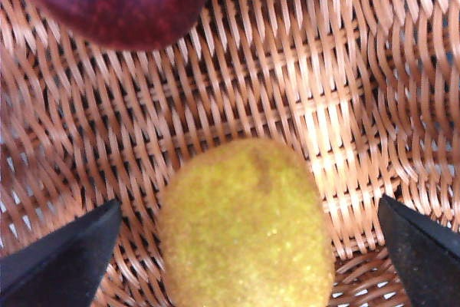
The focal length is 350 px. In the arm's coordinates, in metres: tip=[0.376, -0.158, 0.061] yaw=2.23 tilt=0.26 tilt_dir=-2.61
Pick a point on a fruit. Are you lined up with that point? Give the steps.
Fruit: at (245, 226)
Going straight down, the gripper lands at: (253, 206)
Error right in the image ~ -0.003 m
Error up in the image ~ 0.001 m
Image right, in the arm's axes = (cos(yaw), sin(yaw)) = (cos(2.23), sin(2.23)) = (-0.612, 0.790)
Image up, in the arm's axes = (-sin(yaw), cos(yaw)) = (-0.790, -0.612)
Move = error right * image right + error up * image up = -0.003 * (-0.612, 0.790) + 0.001 * (-0.790, -0.612) = (0.001, -0.003) m
Target = tip + move = (0.376, -0.158) + (0.001, -0.003) = (0.377, -0.161) m
Distance to move = sqrt(0.001**2 + (-0.003)**2) = 0.003 m
Lined up (within 0.02 m)? 0.003 < 0.02, so yes
